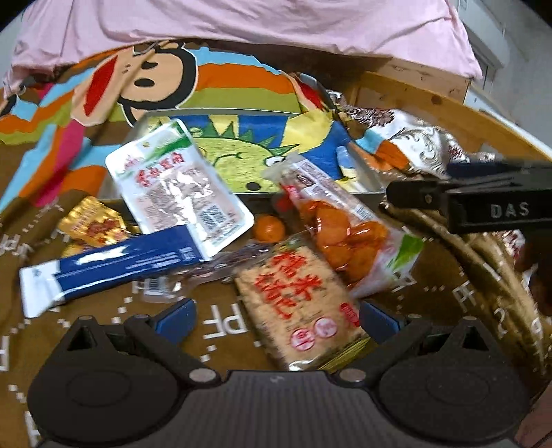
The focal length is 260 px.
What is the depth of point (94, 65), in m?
0.39
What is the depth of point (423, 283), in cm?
21.7
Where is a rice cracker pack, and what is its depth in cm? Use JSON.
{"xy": [297, 303], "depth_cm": 17.6}
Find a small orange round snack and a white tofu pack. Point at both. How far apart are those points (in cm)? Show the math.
Small orange round snack: pixel (269, 227), depth ≈ 25.2 cm
White tofu pack: pixel (175, 186), depth ≈ 23.8 cm
Offset in the image plane ≈ 10.3 cm
Depth offset = 25.2 - 23.8 = 1.4 cm
Straight-line distance = sqrt(offset in the image plane^2 + depth offset^2) = sqrt(10.3^2 + 1.4^2) = 10.4 cm
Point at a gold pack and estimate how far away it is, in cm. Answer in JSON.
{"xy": [91, 223], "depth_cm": 20.3}
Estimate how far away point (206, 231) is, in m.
0.23
